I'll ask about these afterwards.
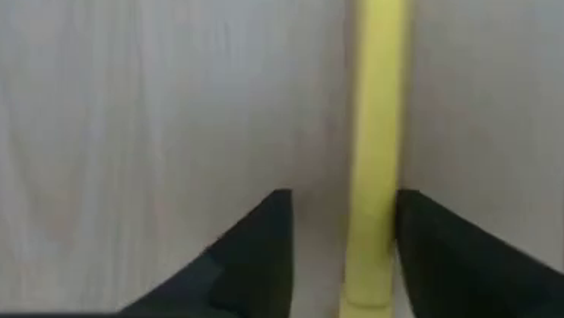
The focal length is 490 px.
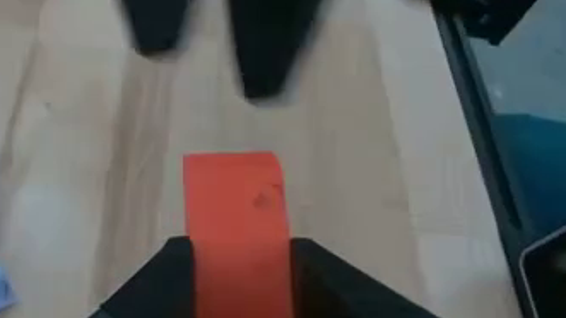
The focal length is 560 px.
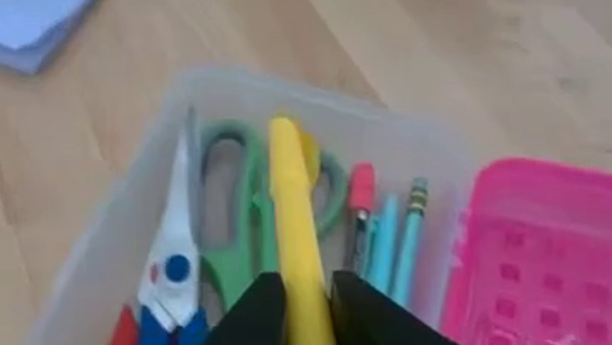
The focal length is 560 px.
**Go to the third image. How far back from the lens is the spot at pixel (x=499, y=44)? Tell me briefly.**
It's about 33.3 centimetres away.

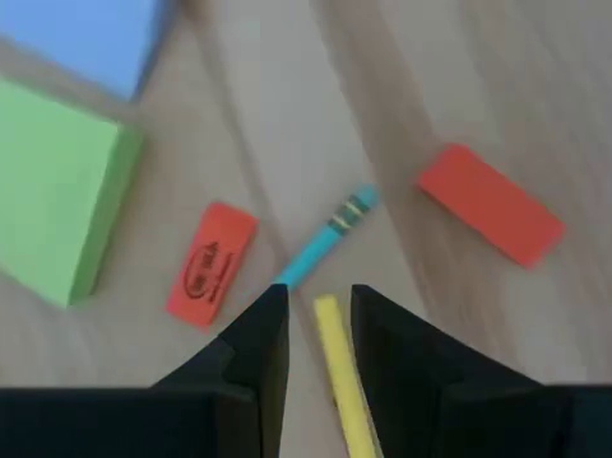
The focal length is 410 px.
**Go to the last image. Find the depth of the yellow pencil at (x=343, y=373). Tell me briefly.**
I'd estimate 15.6 centimetres.

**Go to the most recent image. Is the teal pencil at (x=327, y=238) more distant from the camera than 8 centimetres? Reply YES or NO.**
YES.

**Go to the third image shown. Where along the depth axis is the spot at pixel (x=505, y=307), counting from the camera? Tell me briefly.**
The depth is 23.6 centimetres.

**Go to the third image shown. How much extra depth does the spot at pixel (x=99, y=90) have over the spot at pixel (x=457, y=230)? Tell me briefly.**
Depth difference is 5.4 centimetres.

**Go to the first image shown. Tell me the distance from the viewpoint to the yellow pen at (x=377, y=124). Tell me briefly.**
That's 10.1 centimetres.

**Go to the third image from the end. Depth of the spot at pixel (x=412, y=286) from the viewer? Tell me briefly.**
Approximately 24.5 centimetres.

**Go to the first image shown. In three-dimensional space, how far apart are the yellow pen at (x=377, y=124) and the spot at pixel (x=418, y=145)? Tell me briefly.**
About 1.3 centimetres apart.

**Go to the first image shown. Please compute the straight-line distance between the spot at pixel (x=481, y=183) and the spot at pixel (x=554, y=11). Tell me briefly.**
It's about 3.9 centimetres.

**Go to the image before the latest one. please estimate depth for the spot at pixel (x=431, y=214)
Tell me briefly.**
Somewhere near 24.2 centimetres.

